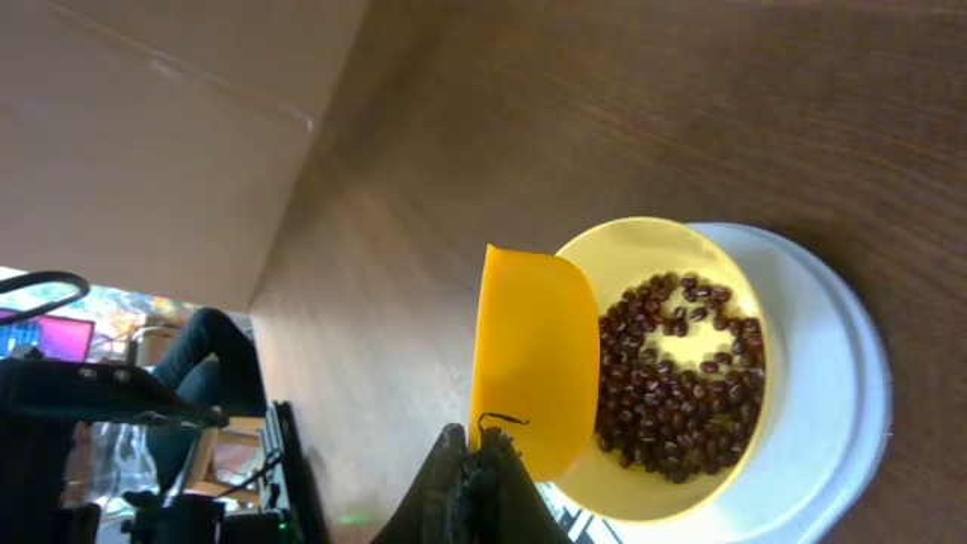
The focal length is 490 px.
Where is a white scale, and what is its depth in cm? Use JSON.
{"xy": [804, 478], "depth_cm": 18.1}
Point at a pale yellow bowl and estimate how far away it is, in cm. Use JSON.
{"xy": [632, 248], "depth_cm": 22.5}
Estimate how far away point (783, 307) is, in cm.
19.4
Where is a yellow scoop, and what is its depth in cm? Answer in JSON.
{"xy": [535, 357], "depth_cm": 11.7}
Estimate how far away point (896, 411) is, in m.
0.19
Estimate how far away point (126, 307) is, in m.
2.23
